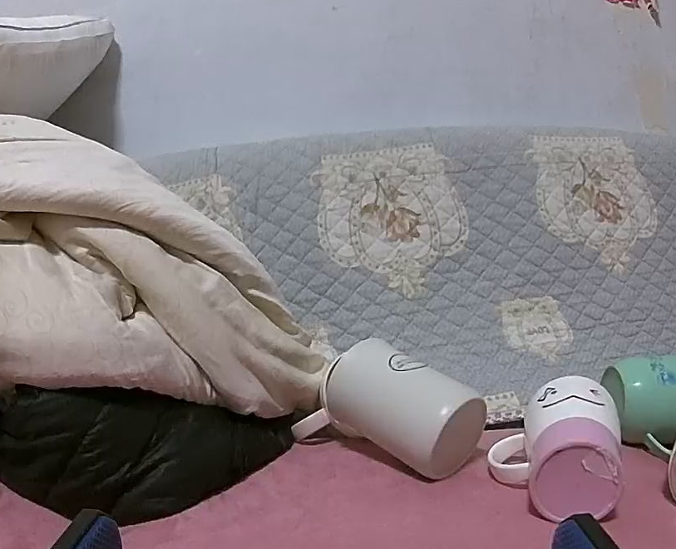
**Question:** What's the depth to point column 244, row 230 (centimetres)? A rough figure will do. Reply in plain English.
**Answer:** I'd estimate 66 centimeters.

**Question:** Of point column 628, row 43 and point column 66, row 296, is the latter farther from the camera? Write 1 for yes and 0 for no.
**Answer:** 0

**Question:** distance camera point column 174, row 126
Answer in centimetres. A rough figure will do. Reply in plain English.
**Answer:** It's about 75 centimeters away.

